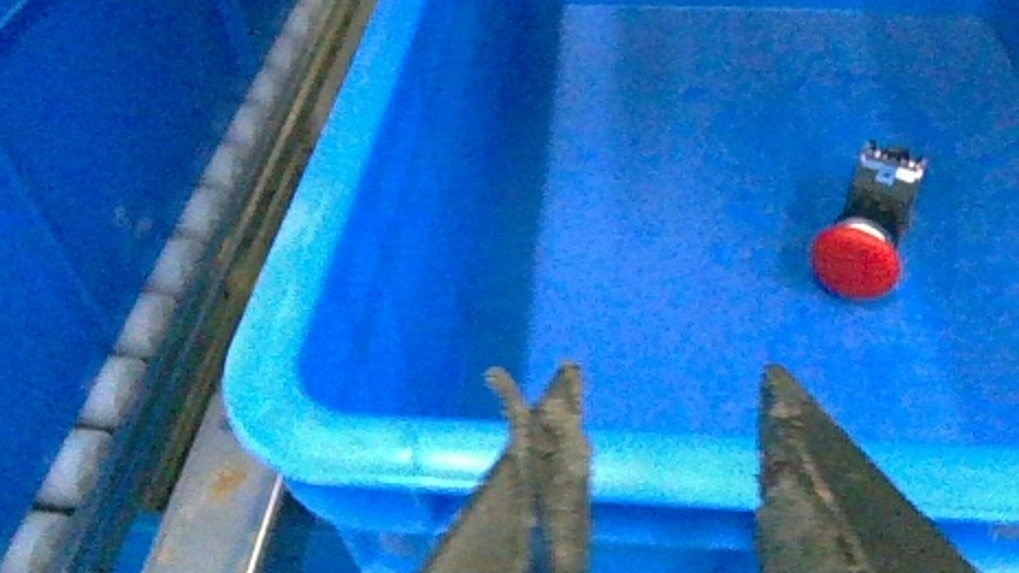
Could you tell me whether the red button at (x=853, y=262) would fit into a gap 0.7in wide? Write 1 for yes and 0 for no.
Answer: 0
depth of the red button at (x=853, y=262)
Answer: 387mm
